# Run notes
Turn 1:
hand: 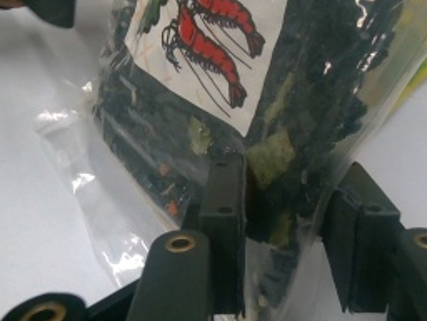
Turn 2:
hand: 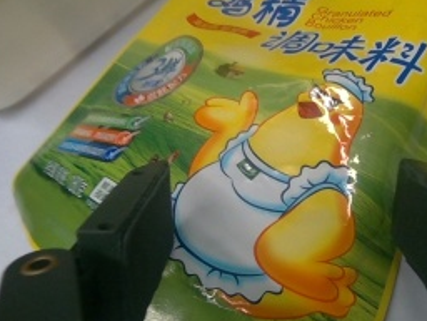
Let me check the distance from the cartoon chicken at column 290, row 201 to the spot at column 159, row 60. They're about 9.1 centimeters apart.
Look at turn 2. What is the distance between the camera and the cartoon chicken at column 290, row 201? I'd say 10.0 centimeters.
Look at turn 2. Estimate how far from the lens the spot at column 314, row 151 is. Somewhere near 10.5 centimeters.
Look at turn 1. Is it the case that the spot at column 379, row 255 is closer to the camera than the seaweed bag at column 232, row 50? Yes.
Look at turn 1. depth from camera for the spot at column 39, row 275 Depth: 15.1 centimeters.
